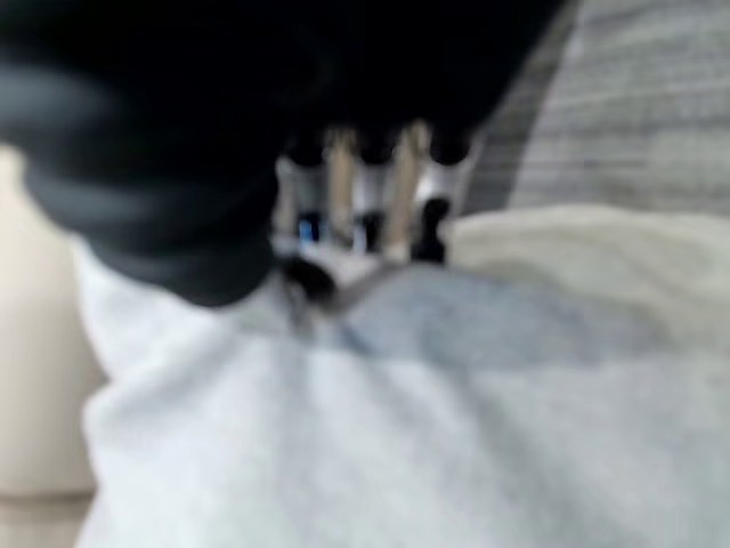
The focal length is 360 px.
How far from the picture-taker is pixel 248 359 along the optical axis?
118 millimetres

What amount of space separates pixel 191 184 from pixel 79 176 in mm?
15

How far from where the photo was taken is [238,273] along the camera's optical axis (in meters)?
0.08

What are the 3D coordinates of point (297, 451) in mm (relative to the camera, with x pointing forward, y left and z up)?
(105, 15, -47)

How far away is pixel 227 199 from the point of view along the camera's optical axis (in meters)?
0.06

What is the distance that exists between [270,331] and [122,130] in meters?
0.08

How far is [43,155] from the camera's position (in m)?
0.05

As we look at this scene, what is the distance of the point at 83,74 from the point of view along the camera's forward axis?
0.140 ft

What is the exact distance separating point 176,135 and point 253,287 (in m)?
0.04

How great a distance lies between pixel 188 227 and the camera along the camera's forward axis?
0.205 feet

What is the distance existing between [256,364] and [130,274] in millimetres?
55

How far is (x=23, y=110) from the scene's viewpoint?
0.04 m

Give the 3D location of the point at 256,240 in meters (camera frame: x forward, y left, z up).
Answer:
(0.075, 0.019, 0.011)

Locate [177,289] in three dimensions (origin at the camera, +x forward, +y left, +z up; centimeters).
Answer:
(7.6, 3.6, 0.0)

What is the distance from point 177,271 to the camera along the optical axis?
0.07m

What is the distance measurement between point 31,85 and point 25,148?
1.0 centimetres

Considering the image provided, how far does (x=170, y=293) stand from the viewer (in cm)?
7.7

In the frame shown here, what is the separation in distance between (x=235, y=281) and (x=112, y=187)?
0.03 metres
